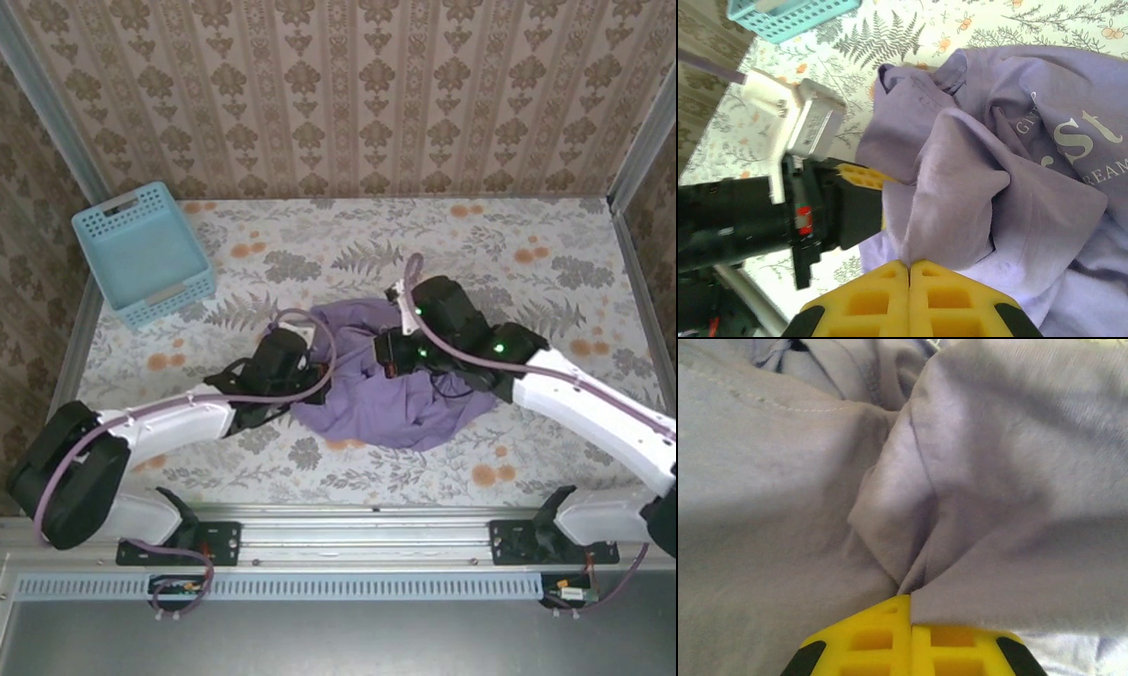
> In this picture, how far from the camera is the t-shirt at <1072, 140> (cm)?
21.5 cm
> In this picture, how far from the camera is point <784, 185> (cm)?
18.2 cm
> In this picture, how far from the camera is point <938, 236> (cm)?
10.4 cm
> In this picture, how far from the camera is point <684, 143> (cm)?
58.0 cm
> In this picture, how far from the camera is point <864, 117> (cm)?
37.3 cm
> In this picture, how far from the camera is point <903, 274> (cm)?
7.9 cm
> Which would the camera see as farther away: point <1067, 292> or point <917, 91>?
Point <917, 91>
